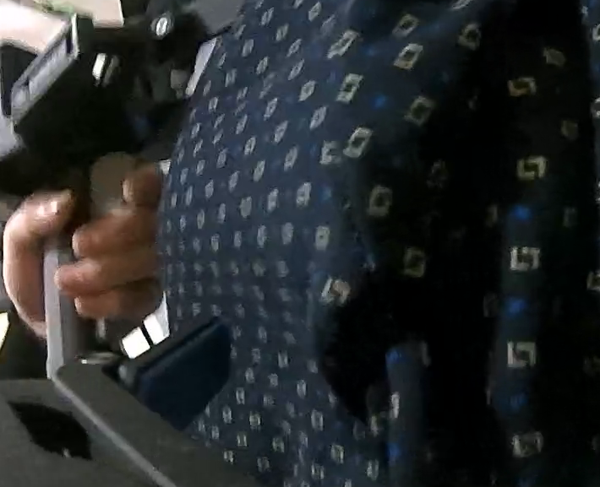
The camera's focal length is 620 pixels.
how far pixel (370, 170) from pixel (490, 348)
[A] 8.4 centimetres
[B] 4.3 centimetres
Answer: B
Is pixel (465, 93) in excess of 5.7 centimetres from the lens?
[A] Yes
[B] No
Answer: A
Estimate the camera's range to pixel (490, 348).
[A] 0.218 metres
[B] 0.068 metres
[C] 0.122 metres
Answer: C
